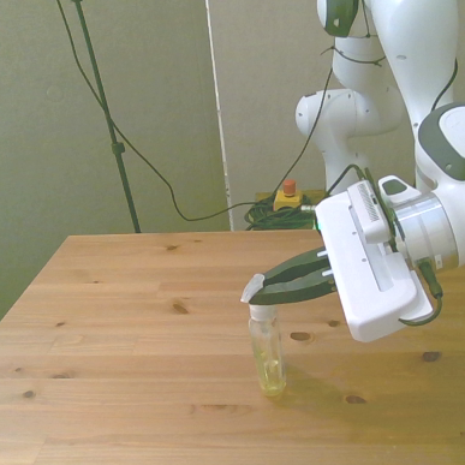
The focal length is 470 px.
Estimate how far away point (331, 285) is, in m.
0.504
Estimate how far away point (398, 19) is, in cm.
60.6
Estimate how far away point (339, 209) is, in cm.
56.1
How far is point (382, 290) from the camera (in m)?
0.457
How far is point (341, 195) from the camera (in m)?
0.571
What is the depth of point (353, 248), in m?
0.509
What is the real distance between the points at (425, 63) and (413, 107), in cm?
5.9
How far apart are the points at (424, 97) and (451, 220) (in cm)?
26.7
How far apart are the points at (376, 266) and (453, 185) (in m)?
0.114
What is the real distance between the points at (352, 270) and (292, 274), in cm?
7.5
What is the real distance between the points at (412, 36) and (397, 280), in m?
0.348
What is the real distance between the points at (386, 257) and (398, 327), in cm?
7.4
